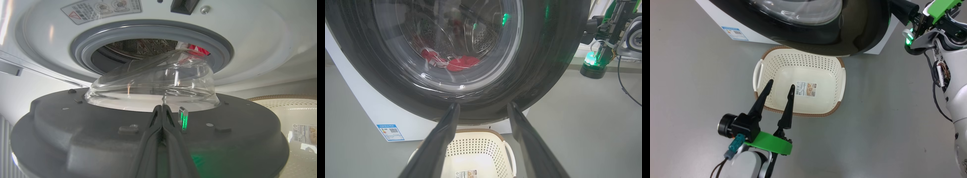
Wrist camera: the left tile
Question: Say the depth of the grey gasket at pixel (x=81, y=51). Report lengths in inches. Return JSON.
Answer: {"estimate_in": 7.5}

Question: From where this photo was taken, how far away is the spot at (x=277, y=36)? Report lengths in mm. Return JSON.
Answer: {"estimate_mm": 143}

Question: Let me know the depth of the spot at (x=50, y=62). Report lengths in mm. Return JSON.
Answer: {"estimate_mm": 240}

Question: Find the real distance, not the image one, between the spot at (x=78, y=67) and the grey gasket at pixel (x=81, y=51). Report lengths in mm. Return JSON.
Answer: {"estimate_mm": 109}

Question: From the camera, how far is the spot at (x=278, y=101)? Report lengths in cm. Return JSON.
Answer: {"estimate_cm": 36.7}

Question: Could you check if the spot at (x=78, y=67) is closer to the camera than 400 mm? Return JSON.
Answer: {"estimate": true}

